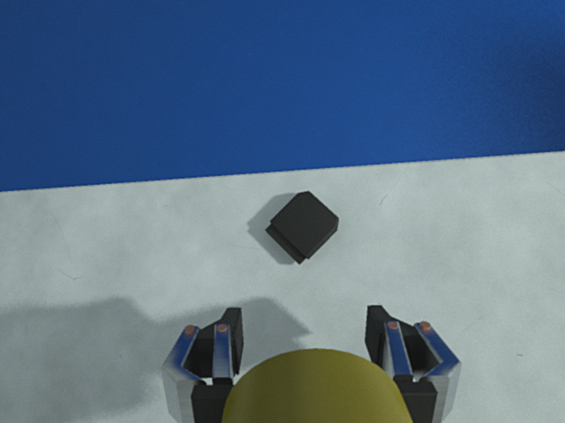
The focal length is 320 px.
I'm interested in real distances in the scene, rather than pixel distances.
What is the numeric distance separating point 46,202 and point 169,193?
0.345ft

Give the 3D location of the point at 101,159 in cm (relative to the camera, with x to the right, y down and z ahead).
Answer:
(-58.0, -16.8, 102.4)

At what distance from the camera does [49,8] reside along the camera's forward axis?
1.23 m

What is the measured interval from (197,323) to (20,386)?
0.14 meters

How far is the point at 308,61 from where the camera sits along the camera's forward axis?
0.98 metres

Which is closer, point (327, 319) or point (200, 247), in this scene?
point (327, 319)

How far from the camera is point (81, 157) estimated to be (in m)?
1.04

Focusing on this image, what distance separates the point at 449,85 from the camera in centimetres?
88.8

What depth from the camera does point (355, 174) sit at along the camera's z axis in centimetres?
21.9

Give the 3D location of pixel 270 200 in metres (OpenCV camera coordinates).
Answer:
(-0.008, -0.008, 0.225)

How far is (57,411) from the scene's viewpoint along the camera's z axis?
0.704ft

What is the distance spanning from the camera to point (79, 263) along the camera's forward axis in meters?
0.24

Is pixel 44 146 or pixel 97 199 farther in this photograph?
pixel 44 146

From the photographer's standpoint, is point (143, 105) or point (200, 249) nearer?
point (200, 249)

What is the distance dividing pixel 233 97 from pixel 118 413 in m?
0.93

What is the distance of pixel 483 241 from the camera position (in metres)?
0.20

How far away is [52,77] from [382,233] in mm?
1376
